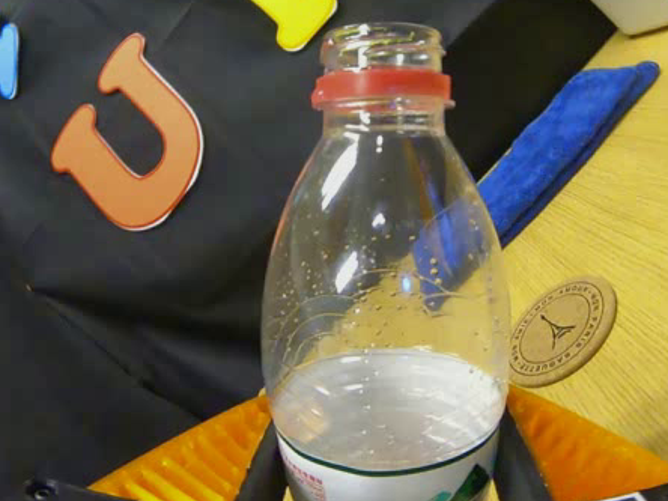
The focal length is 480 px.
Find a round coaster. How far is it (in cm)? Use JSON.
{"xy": [566, 324], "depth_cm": 29.3}
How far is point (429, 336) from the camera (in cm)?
9.1
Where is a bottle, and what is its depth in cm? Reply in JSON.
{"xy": [385, 294], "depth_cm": 9.0}
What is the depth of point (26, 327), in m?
0.600
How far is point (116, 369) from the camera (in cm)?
65.6
